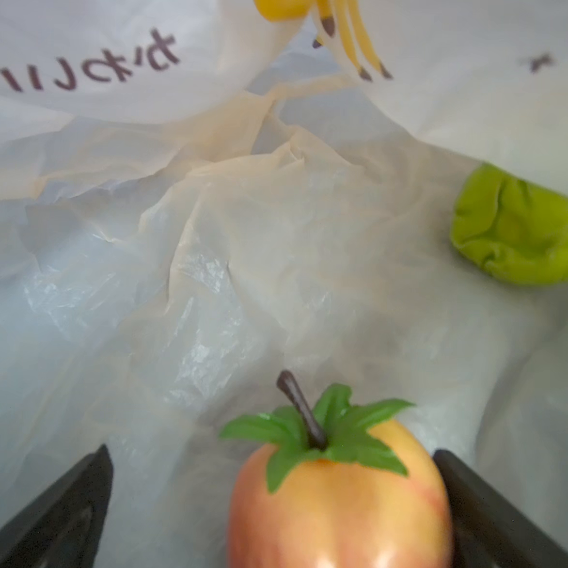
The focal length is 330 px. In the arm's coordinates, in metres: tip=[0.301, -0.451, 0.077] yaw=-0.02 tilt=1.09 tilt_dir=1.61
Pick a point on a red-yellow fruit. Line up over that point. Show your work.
Red-yellow fruit: pixel (338, 509)
Where the gripper would land: (258, 475)
Gap right in the image ≈ 0.020 m
Gap up in the image ≈ -0.009 m
Image right, in the arm's axes = (cos(yaw), sin(yaw)) = (cos(-0.02), sin(-0.02)) = (1.000, -0.020)
Image up, in the arm's axes = (-sin(yaw), cos(yaw)) = (0.020, 1.000)
Move = gap right · image right + gap up · image up = 0.020 · (1.000, -0.020) + (-0.009) · (0.020, 1.000) = (0.020, -0.009) m
Goal = tip + move = (0.301, -0.451) + (0.020, -0.009) = (0.321, -0.460) m
Length of the move = √(0.020² + (-0.009)²) = 0.022 m
Lined up before the move (within 0.02 m)? 0.022 ≥ 0.02, so no
